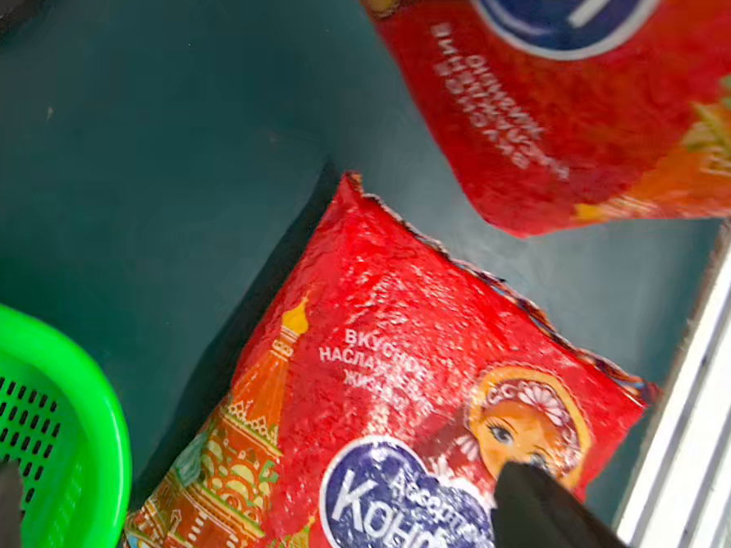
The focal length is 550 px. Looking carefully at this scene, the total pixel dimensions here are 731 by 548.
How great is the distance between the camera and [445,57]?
21.8cm

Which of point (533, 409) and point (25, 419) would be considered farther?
point (533, 409)

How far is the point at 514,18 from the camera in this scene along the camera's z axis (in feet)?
0.610

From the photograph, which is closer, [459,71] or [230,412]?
[459,71]

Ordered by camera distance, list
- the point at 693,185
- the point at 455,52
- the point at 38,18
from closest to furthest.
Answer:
the point at 693,185 < the point at 455,52 < the point at 38,18

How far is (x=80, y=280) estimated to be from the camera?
31.0cm

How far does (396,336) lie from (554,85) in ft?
0.554

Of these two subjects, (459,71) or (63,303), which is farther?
(63,303)

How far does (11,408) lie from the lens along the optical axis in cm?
29.6

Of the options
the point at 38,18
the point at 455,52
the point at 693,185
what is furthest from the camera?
the point at 38,18

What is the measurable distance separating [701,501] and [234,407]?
31.6 centimetres

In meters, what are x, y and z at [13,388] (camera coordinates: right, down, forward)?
(-0.202, 0.062, 0.296)

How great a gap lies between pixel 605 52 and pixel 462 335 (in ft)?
0.637

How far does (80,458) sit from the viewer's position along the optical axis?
0.256 meters

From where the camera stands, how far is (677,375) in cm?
42.7

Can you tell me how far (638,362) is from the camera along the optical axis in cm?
41.9

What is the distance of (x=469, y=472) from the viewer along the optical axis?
0.328 m

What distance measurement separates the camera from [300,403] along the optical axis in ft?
1.017

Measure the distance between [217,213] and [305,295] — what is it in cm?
7.5

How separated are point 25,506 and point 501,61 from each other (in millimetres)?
320

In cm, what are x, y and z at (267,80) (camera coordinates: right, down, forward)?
(-6.4, -11.7, 34.0)

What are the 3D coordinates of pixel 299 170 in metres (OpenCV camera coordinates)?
(-0.044, -0.063, 0.349)

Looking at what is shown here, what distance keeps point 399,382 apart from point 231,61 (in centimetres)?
20.9
